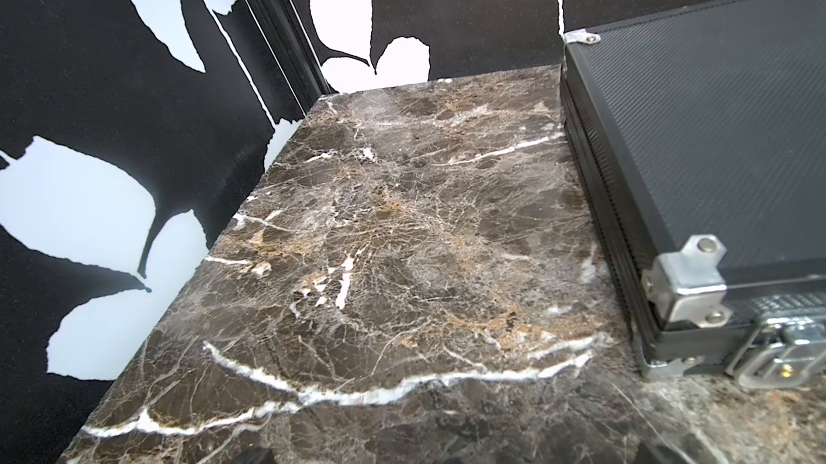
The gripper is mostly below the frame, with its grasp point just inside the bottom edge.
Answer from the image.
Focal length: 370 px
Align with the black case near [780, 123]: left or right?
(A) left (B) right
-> B
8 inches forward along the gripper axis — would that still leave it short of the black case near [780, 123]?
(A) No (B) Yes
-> A
